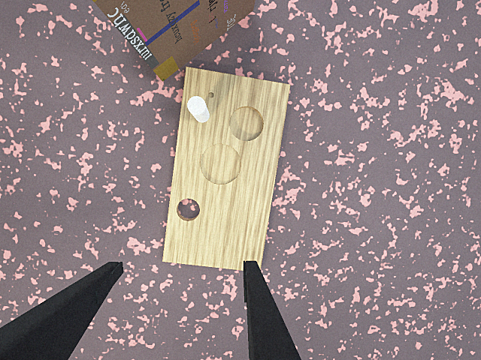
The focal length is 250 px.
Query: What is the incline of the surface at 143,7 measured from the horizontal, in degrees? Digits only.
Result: 90
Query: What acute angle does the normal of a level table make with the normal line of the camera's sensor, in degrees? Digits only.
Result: 7
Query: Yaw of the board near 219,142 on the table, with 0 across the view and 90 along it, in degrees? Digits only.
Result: 82
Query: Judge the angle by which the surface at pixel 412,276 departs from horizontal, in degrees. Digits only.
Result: 0
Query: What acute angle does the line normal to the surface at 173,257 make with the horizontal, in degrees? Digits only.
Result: 90
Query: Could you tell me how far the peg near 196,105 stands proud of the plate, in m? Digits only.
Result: 0.04
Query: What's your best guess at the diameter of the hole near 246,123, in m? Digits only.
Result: 0.03
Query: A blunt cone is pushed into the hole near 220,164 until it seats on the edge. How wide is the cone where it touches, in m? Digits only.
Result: 0.04
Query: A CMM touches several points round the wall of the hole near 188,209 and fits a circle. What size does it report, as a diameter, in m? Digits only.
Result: 0.02
